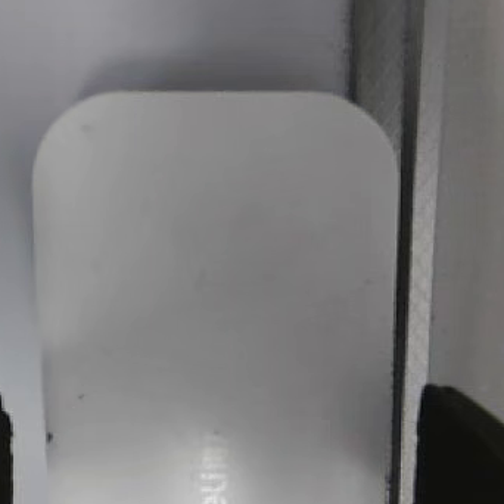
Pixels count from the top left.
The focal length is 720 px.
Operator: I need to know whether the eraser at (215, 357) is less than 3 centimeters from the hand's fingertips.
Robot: yep
